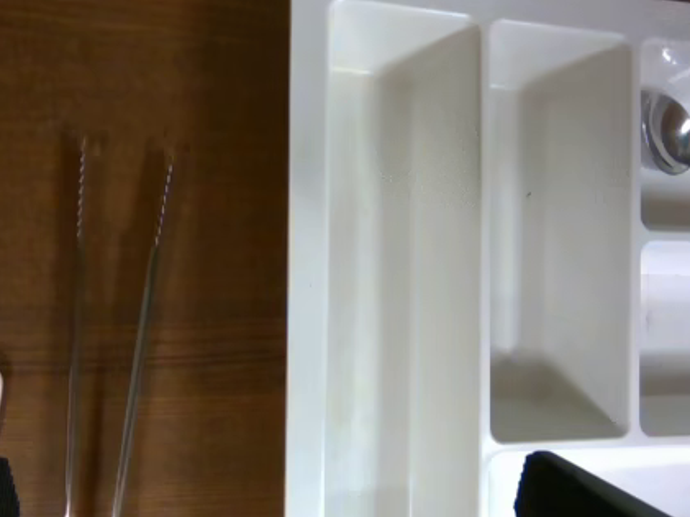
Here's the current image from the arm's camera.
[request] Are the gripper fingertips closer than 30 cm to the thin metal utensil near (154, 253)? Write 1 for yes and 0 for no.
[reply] 1
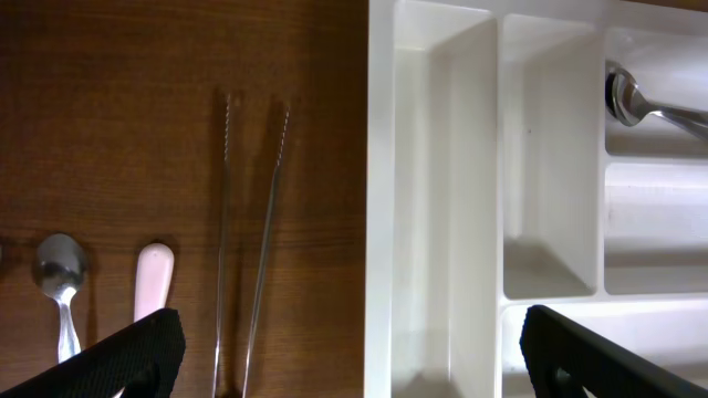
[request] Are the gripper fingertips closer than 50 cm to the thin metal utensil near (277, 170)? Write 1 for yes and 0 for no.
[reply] 1
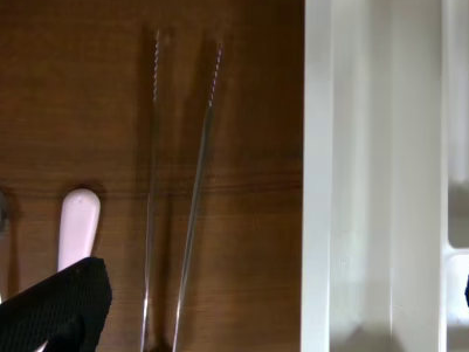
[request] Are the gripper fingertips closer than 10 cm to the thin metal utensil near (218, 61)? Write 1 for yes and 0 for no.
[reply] 0
